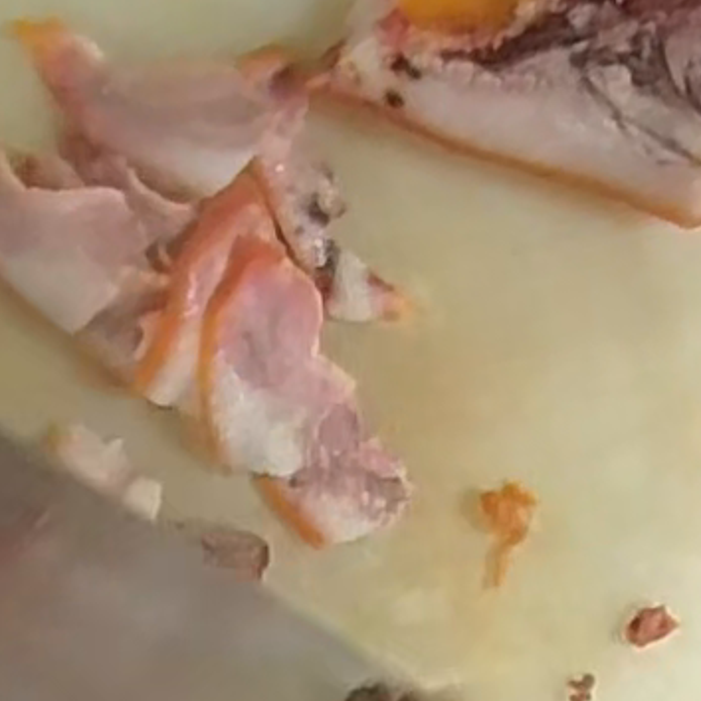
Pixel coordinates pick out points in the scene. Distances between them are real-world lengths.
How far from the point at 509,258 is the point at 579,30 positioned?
0.229 ft

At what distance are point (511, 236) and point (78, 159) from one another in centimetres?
11.8

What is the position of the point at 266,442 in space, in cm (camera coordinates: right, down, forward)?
(-2.2, 2.4, 33.1)

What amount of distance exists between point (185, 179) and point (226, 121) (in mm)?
18

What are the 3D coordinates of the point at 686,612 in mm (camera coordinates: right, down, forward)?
(95, 75, 364)

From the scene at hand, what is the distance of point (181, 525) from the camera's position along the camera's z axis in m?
0.339

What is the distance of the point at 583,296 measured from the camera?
0.352m

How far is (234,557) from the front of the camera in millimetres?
335

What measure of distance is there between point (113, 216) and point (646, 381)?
0.506ft

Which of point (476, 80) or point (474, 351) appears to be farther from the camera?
point (474, 351)

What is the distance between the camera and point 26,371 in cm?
33.2

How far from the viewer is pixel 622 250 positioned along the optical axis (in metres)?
0.352

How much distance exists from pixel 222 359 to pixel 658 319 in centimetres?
12.4

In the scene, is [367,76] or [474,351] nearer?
[367,76]

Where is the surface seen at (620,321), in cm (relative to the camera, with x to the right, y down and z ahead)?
(7.5, -0.8, 35.4)

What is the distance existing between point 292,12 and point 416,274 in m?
0.077

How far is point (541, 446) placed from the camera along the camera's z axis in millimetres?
355

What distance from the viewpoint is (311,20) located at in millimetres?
329

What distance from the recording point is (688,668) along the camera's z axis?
0.364m

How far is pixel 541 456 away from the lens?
1.164 ft
